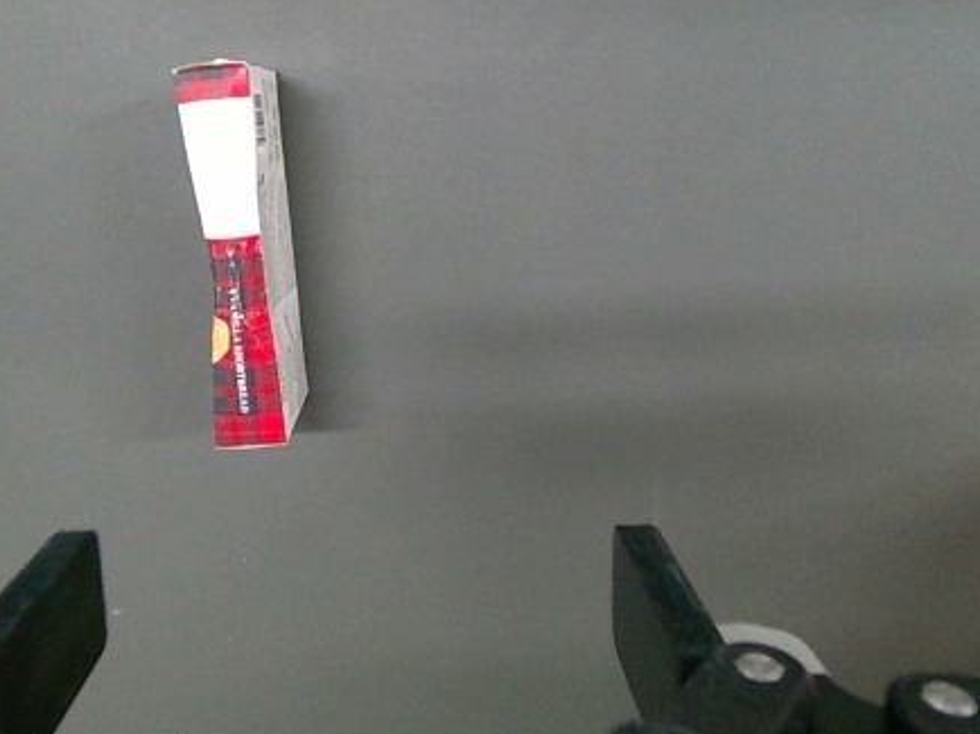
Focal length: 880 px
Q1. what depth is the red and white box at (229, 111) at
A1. Estimated at 0.438 m.

